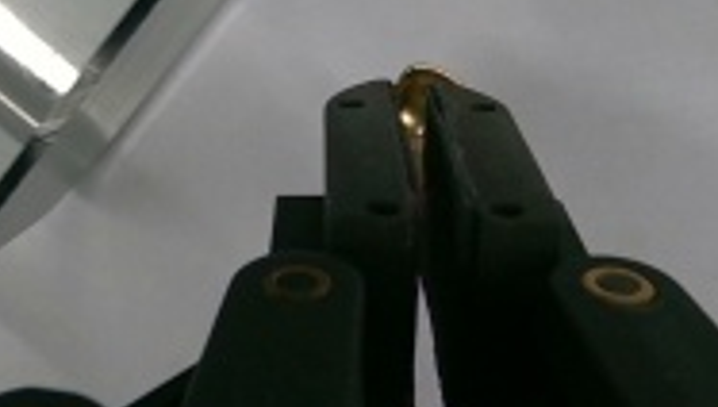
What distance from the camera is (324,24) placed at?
13.4cm

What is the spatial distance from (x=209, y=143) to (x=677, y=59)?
7.8 centimetres

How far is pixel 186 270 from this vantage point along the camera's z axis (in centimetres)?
14.4

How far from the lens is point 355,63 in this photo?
0.14 metres

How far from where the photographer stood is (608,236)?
141mm

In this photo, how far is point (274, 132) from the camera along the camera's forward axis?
138mm

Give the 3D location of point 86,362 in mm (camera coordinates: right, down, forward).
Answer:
(-48, 28, 149)

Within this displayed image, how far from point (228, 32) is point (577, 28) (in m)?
0.06

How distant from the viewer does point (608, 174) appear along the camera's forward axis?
0.455 ft

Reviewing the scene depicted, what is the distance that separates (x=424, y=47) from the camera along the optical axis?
13.4 centimetres

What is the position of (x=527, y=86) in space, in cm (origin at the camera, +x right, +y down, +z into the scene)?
(2.7, -1.9, 13.5)

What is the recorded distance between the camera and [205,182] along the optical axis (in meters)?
0.14

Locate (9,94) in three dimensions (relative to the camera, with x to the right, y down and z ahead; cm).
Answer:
(-5.9, -1.8, 13.7)

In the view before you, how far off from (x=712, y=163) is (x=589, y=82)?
0.02 metres

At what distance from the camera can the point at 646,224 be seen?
0.462 feet
